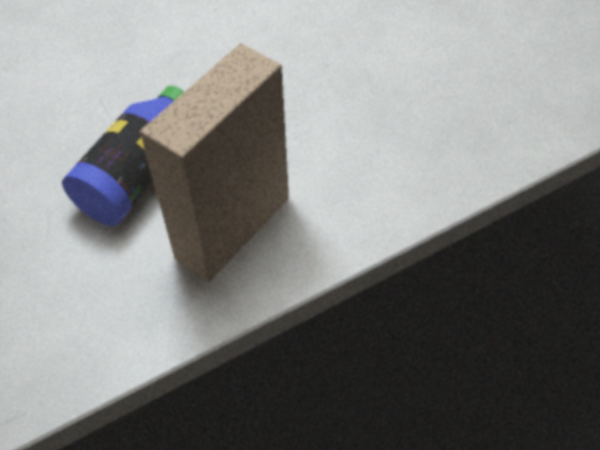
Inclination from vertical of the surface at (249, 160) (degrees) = 0 deg
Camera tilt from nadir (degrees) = 35 deg
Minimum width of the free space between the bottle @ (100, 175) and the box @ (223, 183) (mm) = 47 millimeters
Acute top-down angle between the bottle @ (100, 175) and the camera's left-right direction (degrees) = 61 deg
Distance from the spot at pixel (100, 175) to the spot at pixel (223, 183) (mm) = 113 millimeters
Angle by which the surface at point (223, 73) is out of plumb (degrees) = 90 deg
